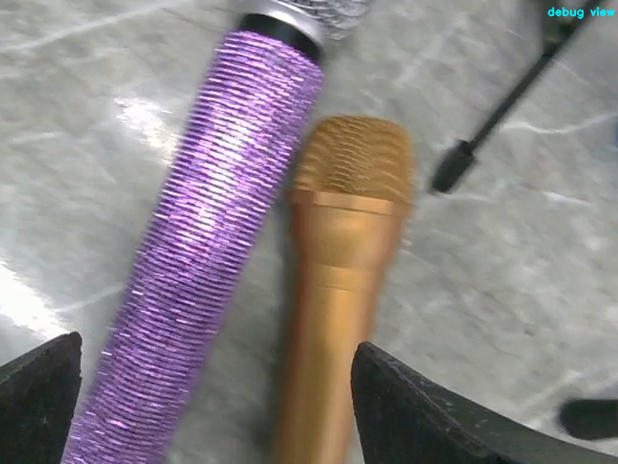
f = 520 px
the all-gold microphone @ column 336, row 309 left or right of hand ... right
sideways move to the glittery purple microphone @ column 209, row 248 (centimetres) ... 0.4 left
